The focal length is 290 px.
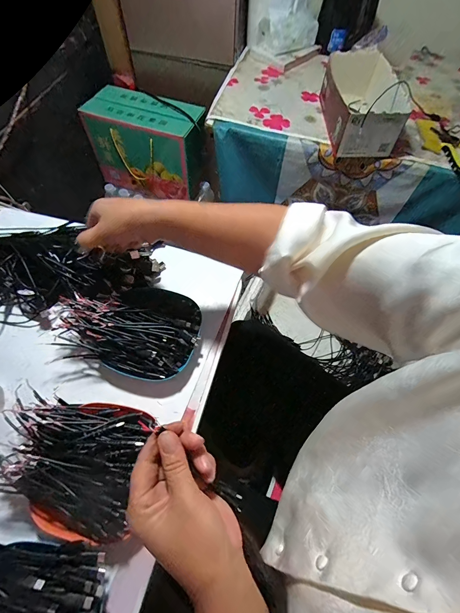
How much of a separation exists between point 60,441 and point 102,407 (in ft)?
0.183

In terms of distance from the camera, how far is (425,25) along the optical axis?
2.591 feet

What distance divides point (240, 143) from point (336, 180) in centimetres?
25.2

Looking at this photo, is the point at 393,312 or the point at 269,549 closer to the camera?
the point at 393,312

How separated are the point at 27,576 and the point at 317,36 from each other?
1279mm

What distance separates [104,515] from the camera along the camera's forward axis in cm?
29.8

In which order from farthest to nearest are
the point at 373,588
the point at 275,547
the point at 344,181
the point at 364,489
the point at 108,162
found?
1. the point at 108,162
2. the point at 344,181
3. the point at 275,547
4. the point at 364,489
5. the point at 373,588

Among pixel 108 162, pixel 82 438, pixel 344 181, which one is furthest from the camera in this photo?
pixel 108 162

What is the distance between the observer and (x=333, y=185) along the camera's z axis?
73.7 centimetres

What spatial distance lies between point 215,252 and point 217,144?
480mm

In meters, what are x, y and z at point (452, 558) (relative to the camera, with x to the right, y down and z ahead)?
(0.131, 0.149, 0.172)

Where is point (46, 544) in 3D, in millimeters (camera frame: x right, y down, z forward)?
(-189, 247, 302)

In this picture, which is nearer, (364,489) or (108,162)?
(364,489)

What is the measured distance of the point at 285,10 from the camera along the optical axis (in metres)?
0.756

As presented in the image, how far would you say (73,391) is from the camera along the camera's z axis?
0.402 meters

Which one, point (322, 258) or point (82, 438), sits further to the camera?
point (82, 438)

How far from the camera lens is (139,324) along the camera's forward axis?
1.347ft

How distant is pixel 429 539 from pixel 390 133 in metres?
0.679

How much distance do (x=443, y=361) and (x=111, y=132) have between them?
3.123 feet

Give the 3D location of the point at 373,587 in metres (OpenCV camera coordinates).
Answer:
(0.097, 0.191, 0.199)

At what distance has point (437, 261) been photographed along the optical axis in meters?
0.229

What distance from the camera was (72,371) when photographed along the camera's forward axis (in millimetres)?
421

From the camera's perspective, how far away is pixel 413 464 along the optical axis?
226 millimetres
